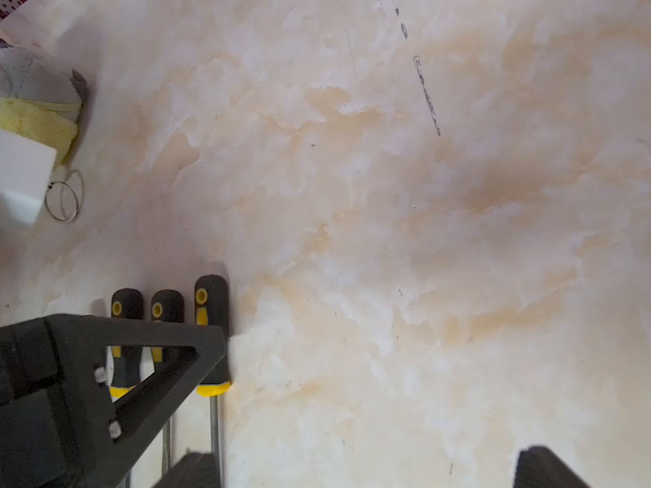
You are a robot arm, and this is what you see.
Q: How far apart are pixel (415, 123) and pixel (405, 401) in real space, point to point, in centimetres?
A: 12.6 centimetres
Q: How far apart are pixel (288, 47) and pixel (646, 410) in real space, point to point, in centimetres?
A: 24.4 centimetres
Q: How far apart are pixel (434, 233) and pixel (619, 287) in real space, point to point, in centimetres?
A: 7.7 centimetres
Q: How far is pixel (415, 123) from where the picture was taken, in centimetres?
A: 19.6 centimetres
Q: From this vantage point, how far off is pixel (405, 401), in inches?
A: 7.0 inches
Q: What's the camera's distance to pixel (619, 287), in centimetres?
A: 14.6 centimetres
